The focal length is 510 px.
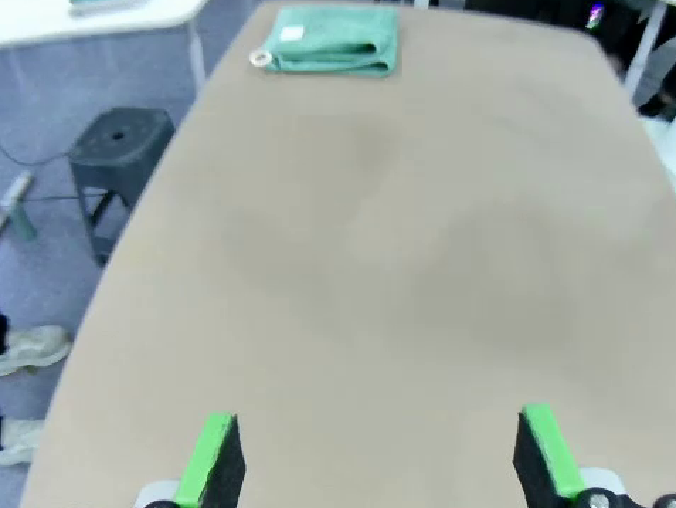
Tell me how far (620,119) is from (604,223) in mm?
233

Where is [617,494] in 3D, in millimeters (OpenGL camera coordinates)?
(57, -49, -87)

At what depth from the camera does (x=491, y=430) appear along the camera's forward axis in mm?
344

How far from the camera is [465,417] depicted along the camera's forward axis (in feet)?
1.15

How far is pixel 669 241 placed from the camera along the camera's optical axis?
0.47 meters

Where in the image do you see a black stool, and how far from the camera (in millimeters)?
(126, 149), 1293 millimeters

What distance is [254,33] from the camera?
75.5 centimetres

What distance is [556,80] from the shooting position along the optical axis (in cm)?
68.0

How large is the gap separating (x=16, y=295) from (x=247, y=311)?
1.51 meters

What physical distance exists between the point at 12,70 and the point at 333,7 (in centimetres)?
282.3

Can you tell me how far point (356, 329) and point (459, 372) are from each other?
0.09 metres

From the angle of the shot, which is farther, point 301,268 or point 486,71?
point 486,71

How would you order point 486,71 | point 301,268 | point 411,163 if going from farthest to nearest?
point 486,71, point 411,163, point 301,268

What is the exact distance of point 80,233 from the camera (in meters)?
1.69

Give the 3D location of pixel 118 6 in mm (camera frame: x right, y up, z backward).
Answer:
(-444, 494, -883)

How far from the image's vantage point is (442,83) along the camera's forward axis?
2.139 ft

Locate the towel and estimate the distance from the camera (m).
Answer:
(333, 40), 0.672 m

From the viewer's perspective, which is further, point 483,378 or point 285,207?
point 285,207

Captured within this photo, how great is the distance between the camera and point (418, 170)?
530mm
